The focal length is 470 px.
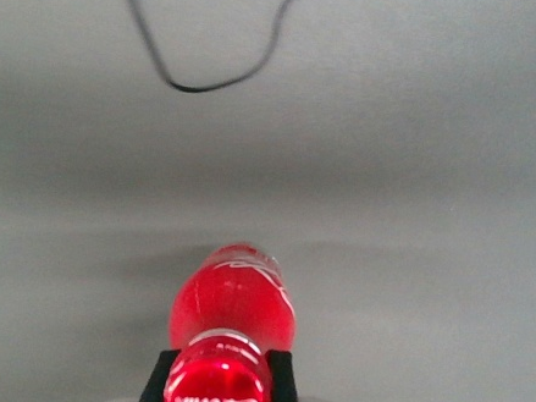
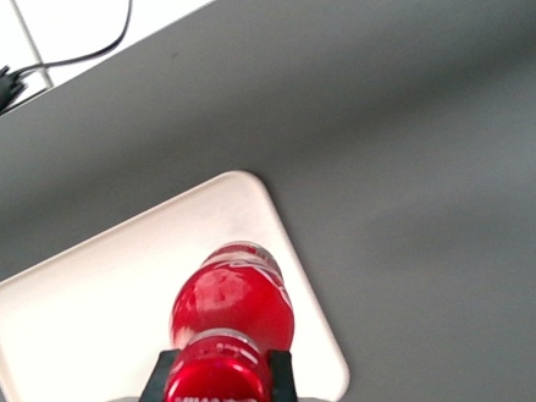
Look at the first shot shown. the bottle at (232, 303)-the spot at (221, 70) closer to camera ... the bottle at (232, 303)
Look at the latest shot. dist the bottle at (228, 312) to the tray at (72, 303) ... 40.9 cm
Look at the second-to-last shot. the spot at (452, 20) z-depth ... 36.4 cm
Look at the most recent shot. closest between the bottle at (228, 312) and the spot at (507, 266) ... the bottle at (228, 312)
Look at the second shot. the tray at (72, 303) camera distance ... 51.3 cm
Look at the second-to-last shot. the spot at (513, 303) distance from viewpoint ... 37.9 cm
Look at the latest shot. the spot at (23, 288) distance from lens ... 52.0 cm
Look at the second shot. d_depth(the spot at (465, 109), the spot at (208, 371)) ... 35.3 cm
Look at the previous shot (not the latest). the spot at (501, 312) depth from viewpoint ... 37.9 cm
